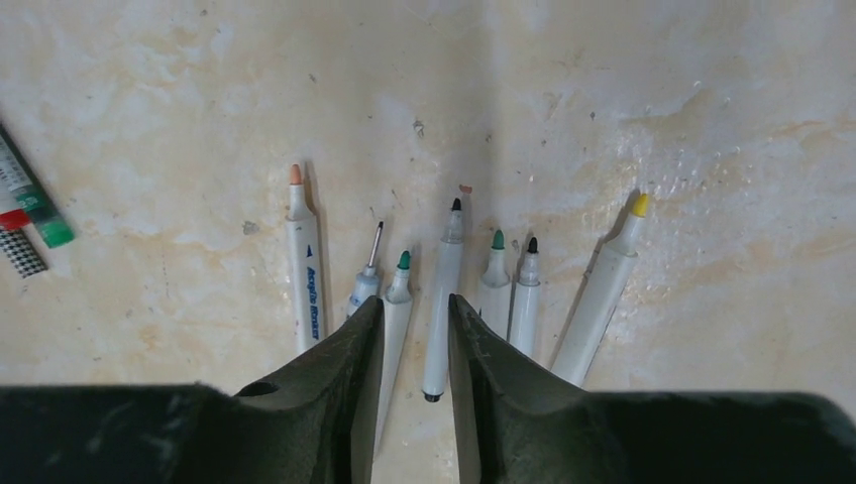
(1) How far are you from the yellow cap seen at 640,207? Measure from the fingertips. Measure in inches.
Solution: 3.3 inches.
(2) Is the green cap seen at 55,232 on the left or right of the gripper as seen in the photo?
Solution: Left.
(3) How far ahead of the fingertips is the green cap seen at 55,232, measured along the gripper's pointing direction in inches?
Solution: 2.1 inches.
